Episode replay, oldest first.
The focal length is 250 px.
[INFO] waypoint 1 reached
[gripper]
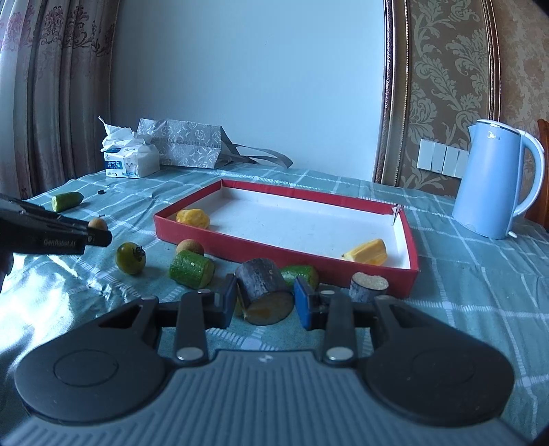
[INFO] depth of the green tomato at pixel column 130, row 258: 9 in
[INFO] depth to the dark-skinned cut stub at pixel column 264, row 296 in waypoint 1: 5 in
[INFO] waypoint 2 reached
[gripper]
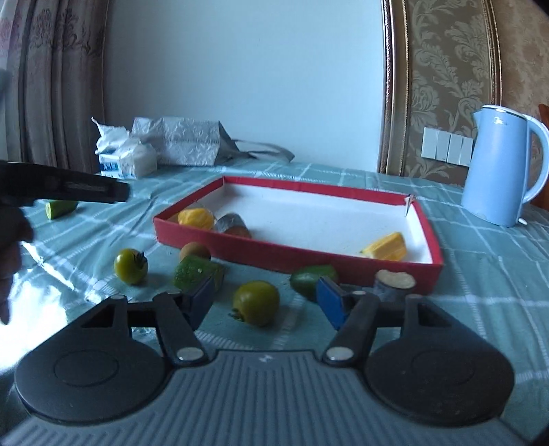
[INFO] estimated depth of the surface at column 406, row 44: 21 in
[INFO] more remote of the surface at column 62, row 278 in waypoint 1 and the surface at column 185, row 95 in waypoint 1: the surface at column 185, row 95 in waypoint 1
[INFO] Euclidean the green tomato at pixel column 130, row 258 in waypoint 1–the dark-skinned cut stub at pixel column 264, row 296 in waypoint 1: 7 in
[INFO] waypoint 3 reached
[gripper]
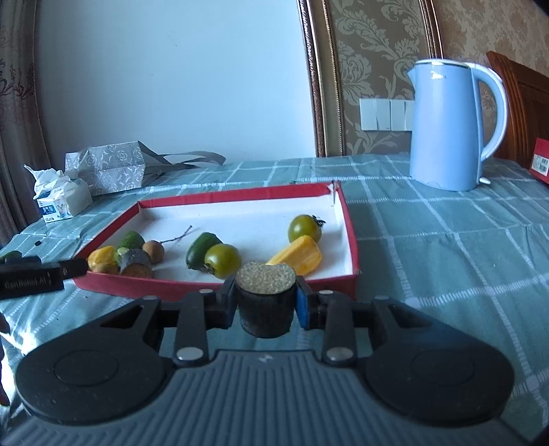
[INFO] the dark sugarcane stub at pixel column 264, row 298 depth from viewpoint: 4 in
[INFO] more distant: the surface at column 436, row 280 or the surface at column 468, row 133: the surface at column 468, row 133
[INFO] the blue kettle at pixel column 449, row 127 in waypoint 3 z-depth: 13 in
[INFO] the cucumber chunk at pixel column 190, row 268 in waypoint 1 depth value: 9 in
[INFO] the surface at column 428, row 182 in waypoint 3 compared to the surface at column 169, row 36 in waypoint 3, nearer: the surface at column 428, row 182 in waypoint 3
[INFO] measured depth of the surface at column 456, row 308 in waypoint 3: 6 in
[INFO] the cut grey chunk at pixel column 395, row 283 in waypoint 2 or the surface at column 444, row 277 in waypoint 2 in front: the cut grey chunk at pixel column 395, row 283 in waypoint 2
